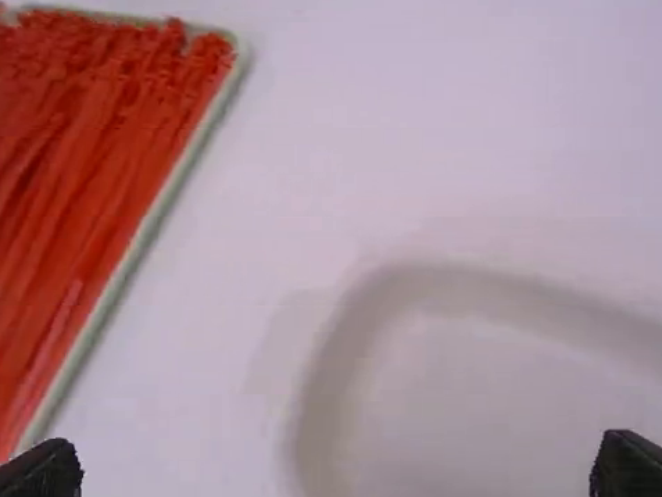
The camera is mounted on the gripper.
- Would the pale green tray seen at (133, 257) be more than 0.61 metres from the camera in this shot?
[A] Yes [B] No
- [B] No
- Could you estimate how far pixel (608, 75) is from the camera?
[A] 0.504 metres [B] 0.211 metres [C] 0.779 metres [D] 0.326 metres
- [D] 0.326 metres
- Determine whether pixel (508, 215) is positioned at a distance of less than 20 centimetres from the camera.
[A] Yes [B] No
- [B] No
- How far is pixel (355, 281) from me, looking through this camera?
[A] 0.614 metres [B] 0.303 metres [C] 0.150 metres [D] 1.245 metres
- [B] 0.303 metres
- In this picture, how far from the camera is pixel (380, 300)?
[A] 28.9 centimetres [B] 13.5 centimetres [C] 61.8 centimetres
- [A] 28.9 centimetres
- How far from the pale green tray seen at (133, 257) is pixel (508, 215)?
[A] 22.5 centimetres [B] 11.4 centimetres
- [A] 22.5 centimetres
